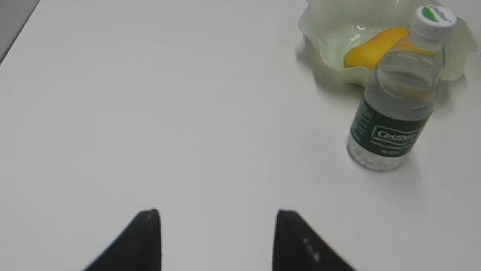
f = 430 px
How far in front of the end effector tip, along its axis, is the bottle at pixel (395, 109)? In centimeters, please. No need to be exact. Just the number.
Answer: 27
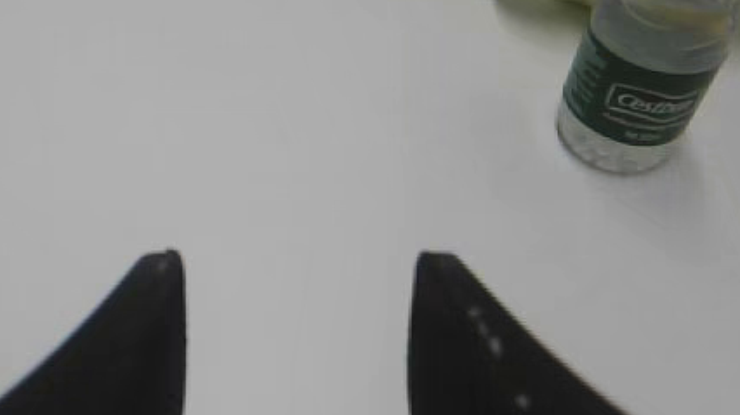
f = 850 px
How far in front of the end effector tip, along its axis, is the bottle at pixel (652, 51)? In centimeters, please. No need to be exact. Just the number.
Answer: 27
